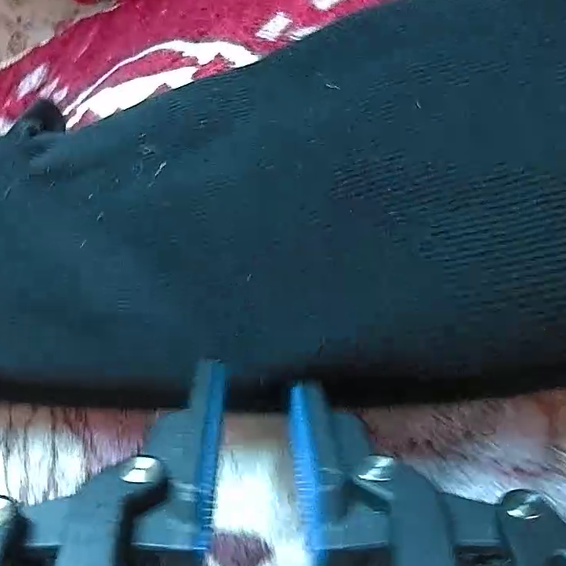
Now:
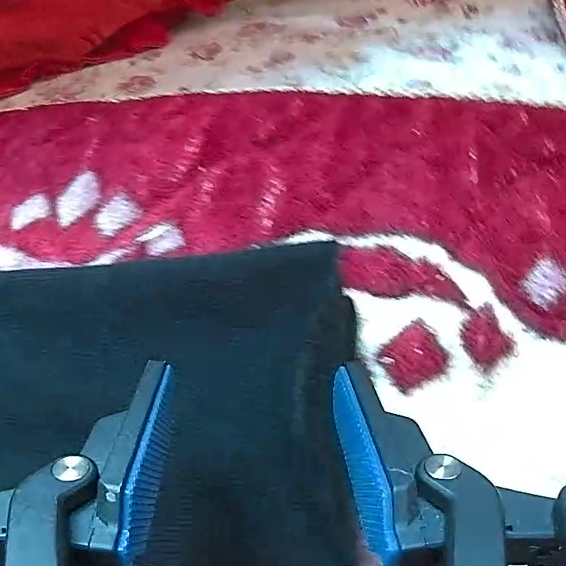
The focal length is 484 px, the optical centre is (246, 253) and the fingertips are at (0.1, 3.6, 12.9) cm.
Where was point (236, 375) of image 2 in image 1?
out of view
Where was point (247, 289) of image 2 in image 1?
out of view
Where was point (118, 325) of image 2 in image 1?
[539, 17]
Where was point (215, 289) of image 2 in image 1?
out of view
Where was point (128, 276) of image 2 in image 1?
out of view
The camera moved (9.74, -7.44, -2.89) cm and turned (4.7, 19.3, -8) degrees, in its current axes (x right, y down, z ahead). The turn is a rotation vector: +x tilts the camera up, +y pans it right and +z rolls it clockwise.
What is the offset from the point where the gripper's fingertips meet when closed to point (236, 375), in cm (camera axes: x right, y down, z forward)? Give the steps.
In image 1: out of view, so can't triangulate
Depth ~ 14.5 cm
Right of the camera = (x - centre x) * depth / focal length = (236 - 246) * 14.5 / 484 = -0.3 cm
Down from the camera = (y - centre y) * depth / focal length = (375 - 253) * 14.5 / 484 = 3.7 cm
From the fingertips = (right, down, depth) - fingertips = (-0.3, 3.7, 14.5) - (0.1, 3.6, 12.9) = (-0.4, 0.1, 1.6) cm
Would the fingertips close on that exact spot? no
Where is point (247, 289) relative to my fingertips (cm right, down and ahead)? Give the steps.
In image 1: out of view, so can't triangulate
Depth ~ 15.7 cm
Right of the camera = (x - centre x) * depth / focal length = (247 - 246) * 15.7 / 484 = 0.0 cm
Down from the camera = (y - centre y) * depth / focal length = (289 - 253) * 15.7 / 484 = 1.2 cm
From the fingertips = (right, down, depth) - fingertips = (0.0, 1.2, 15.7) - (0.1, 3.6, 12.9) = (-0.1, -2.4, 2.8) cm
Would the fingertips close on that exact spot? no
